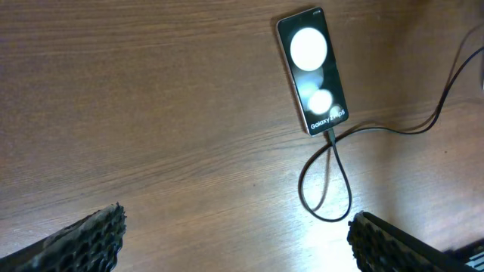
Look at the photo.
what correction lines the end effector up with the phone at (303,33)? horizontal and vertical
Use mm. Use a full sentence.
Answer: Lining up the fingers on the phone at (303,33) means moving them 80mm right and 52mm up.
How far away does the phone at (303,33) sit from the point where this was shot? Use mm. Use a full sentence.
Answer: From where the picture was taken, the phone at (303,33) is about 322mm away.
